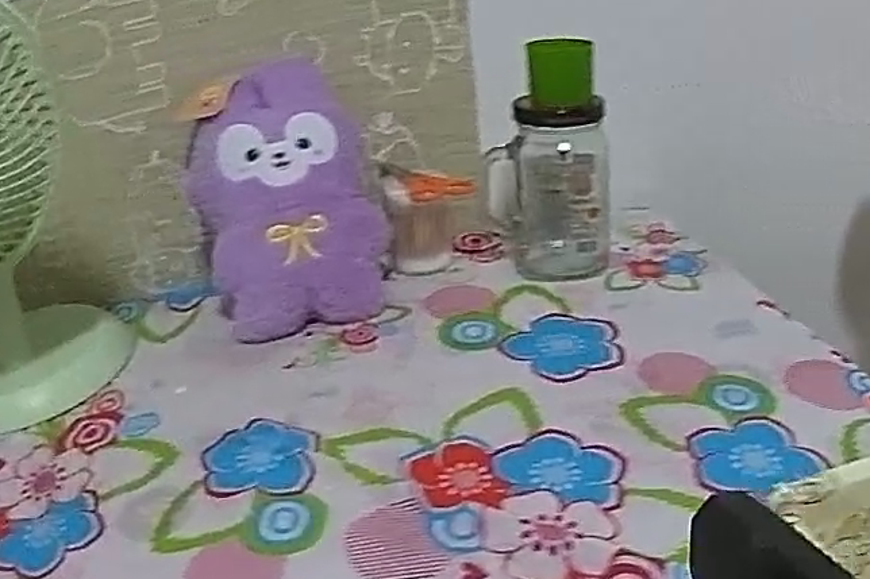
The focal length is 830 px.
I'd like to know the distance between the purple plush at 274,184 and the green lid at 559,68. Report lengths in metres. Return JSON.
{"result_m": 0.230}
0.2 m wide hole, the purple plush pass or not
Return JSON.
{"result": true}
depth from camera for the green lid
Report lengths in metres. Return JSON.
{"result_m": 0.589}
